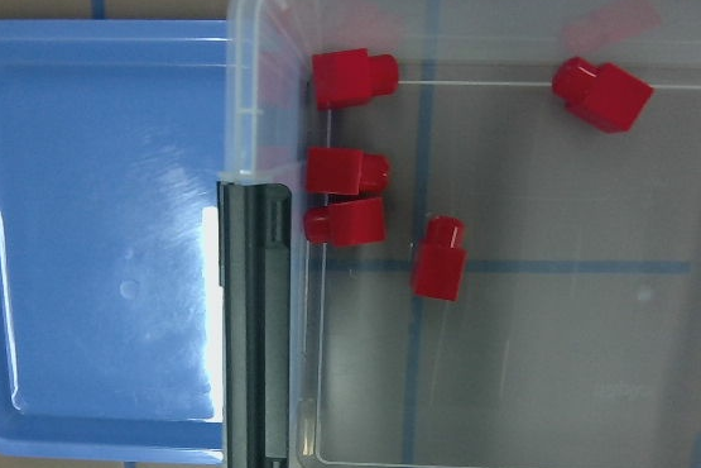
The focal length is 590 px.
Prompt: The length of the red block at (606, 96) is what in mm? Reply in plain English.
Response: Physically, the red block at (606, 96) is about 59 millimeters in length.

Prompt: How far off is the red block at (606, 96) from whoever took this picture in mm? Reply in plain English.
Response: Relative to the camera, the red block at (606, 96) sits at a depth of 383 millimeters.

